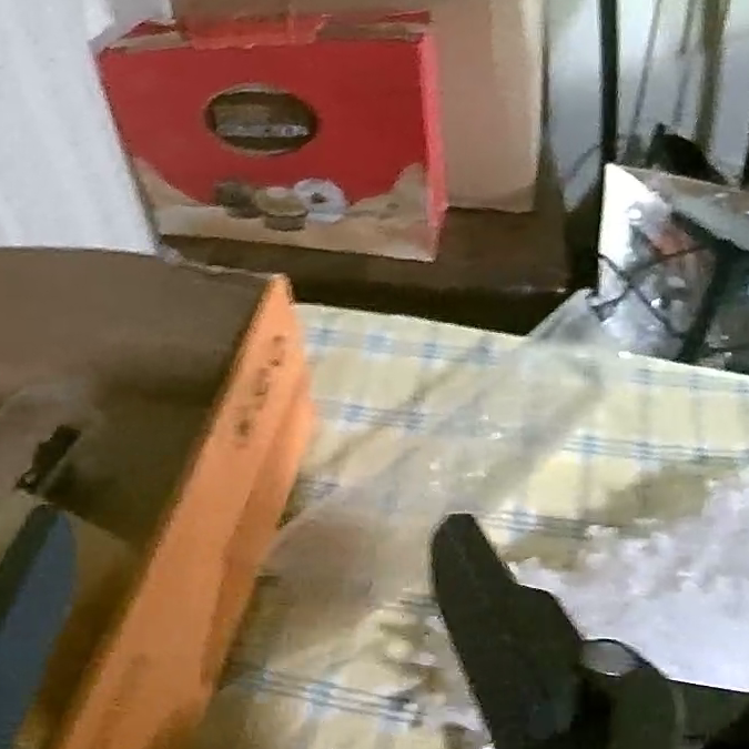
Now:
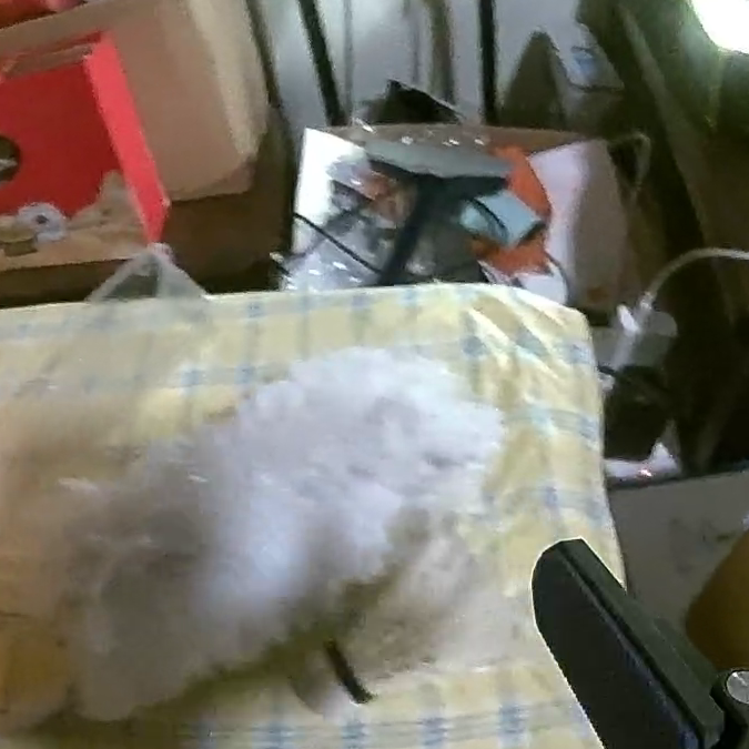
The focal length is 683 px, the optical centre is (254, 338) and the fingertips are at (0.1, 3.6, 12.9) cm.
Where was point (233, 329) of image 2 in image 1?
[624, 395]
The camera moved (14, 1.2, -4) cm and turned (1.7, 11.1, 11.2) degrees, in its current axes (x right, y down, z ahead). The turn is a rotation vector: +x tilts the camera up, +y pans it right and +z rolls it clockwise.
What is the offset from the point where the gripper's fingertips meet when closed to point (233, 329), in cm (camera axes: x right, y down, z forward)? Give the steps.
In image 1: (624, 395)
Lens distortion: too large to triangulate
Depth ≈ 37.8 cm
Right of the camera = (x - centre x) * depth / focal length = (233 - 254) * 37.8 / 683 = -1.2 cm
Down from the camera = (y - centre y) * depth / focal length = (329 - 338) * 37.8 / 683 = -0.5 cm
From the fingertips = (right, down, depth) - fingertips = (-1.2, -0.5, 37.8) - (0.1, 3.6, 12.9) = (-1.3, -4.1, 24.9) cm
Between the fingers? no
